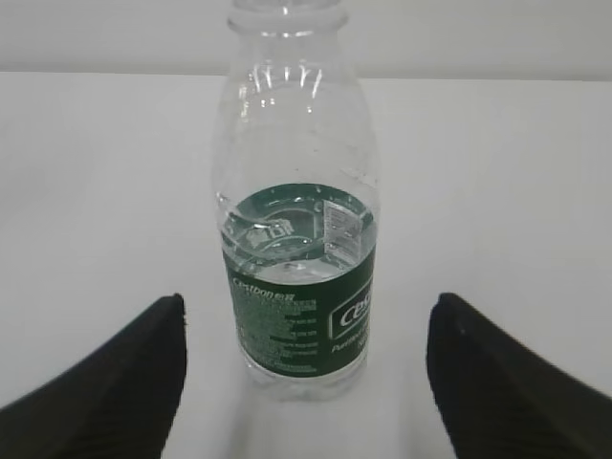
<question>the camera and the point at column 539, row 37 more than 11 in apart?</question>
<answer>yes</answer>
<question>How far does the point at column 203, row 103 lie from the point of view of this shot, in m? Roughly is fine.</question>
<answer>0.43 m</answer>
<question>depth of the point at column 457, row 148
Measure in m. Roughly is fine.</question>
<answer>0.36 m</answer>
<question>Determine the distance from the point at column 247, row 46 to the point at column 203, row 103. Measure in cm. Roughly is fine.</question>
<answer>8 cm</answer>
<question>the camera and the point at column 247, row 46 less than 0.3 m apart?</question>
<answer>no</answer>
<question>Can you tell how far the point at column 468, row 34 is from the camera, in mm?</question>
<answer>448 mm</answer>
